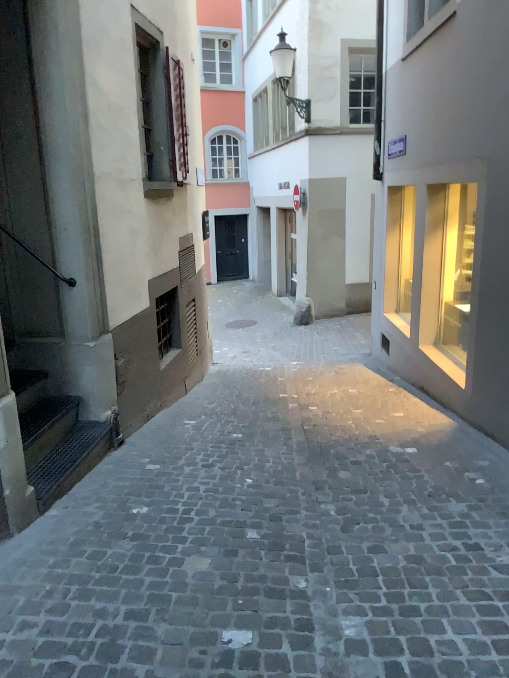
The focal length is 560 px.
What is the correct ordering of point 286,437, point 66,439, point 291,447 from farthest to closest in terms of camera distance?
1. point 286,437
2. point 291,447
3. point 66,439

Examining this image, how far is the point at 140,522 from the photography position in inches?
115

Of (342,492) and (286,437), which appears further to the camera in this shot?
(286,437)

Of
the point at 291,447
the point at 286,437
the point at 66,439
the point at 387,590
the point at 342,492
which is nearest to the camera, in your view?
the point at 387,590

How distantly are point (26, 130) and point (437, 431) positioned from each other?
12.3 ft

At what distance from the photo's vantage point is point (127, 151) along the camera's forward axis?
4430mm

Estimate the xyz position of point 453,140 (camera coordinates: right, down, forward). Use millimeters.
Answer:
(1694, -1621, 4773)

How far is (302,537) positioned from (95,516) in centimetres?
108

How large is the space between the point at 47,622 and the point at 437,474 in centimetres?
247

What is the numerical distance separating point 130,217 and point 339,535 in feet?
9.53

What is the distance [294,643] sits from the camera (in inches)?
79.7

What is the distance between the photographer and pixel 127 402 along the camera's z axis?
4684 millimetres

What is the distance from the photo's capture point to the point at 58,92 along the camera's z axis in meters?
3.51

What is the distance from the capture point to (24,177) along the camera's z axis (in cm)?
373

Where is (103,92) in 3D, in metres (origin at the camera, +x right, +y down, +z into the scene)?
(-1.05, -1.67, 3.94)

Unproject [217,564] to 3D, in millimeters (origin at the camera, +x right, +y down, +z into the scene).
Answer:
(-162, 1048, 2535)

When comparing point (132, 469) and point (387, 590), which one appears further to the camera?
point (132, 469)

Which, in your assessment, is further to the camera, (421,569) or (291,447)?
(291,447)

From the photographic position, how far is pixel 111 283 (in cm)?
411

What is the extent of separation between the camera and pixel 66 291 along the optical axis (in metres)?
3.81

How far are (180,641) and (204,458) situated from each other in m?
1.97

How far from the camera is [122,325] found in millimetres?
4527

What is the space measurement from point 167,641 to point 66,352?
2324mm
